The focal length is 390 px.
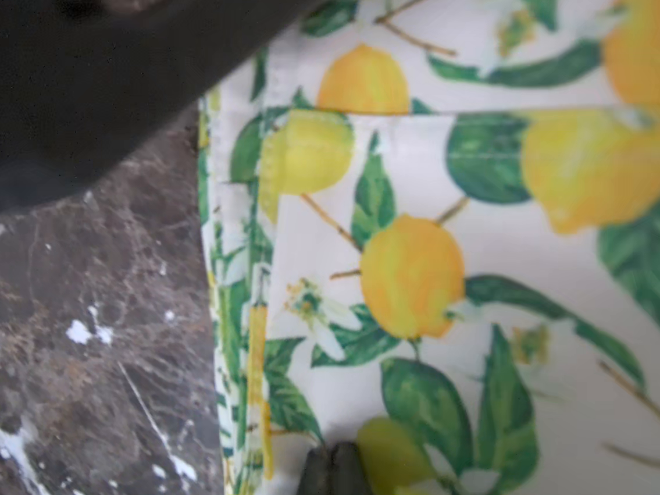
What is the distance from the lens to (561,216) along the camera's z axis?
64 millimetres

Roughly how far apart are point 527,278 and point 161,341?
105 millimetres

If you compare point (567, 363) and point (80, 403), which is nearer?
point (567, 363)

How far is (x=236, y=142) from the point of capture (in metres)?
0.10

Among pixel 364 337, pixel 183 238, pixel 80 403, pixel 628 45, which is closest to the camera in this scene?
pixel 628 45

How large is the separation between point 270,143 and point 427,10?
41 mm

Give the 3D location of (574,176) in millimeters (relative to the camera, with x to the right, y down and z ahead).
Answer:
(40, -11, 62)

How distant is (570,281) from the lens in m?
0.07

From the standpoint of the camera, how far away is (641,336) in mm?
62

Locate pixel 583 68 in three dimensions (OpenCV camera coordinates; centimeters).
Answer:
(4.0, -2.6, 6.0)

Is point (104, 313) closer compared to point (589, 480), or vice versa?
point (589, 480)

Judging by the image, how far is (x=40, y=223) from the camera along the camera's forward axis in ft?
0.45

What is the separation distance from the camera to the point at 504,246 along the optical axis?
0.07 metres

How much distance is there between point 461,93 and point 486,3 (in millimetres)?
14

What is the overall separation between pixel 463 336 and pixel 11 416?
175 millimetres

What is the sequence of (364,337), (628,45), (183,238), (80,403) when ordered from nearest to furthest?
(628,45), (364,337), (183,238), (80,403)

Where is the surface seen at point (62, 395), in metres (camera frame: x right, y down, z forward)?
(-0.096, 0.050, 0.142)

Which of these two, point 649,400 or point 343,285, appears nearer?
point 649,400

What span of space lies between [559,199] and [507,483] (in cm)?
5.1

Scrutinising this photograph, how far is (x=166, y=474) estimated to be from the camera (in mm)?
127

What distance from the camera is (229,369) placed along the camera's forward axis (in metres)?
0.10

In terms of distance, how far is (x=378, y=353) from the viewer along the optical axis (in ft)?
0.27
